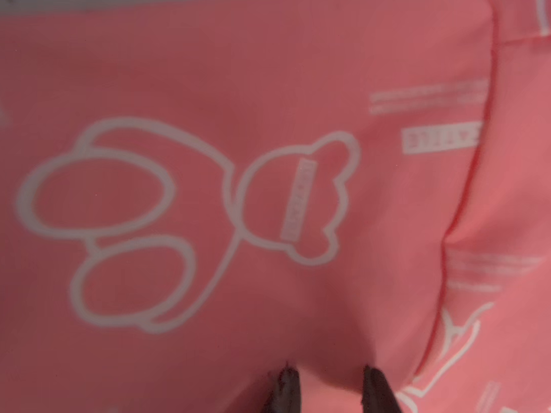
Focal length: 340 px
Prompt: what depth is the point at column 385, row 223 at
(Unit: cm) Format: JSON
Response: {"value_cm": 8.6}

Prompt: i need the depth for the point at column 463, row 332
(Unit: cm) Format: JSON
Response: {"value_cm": 9.4}

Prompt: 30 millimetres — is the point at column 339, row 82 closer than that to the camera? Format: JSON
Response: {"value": false}

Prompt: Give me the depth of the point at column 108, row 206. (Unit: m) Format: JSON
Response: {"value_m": 0.079}

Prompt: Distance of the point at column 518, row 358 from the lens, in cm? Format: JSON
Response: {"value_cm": 10.1}

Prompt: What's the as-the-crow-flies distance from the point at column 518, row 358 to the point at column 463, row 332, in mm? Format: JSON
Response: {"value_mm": 28}

